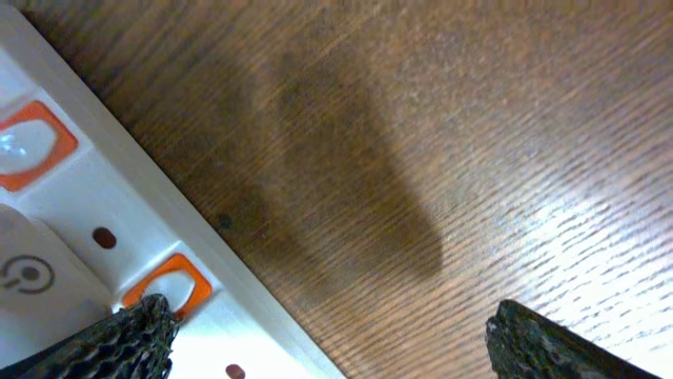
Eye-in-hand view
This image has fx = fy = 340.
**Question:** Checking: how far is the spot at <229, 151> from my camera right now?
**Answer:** 10.9 centimetres from the camera.

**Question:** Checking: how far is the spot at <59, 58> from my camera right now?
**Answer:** 10.3 centimetres from the camera.

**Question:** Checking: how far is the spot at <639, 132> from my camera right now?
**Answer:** 9.8 centimetres from the camera.

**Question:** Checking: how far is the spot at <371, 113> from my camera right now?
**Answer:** 10.3 centimetres from the camera.

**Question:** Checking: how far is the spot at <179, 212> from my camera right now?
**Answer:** 10.6 centimetres from the camera.

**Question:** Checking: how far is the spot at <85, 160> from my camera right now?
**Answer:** 9.2 centimetres from the camera.

